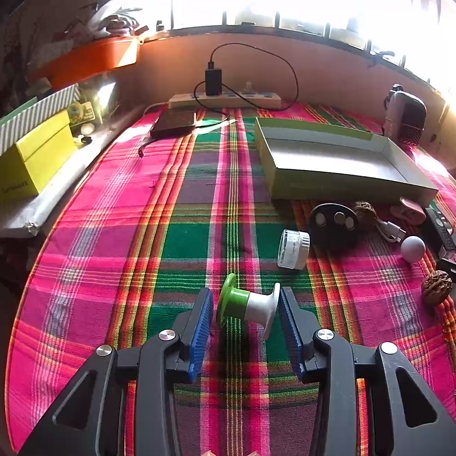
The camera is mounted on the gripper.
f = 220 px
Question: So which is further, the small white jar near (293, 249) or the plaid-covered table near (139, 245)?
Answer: plaid-covered table

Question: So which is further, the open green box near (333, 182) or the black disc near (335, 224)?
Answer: open green box

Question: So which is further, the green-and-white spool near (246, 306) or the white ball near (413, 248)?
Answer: white ball

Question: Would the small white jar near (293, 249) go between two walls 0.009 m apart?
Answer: nope

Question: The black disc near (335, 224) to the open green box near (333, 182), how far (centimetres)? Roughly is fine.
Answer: 5

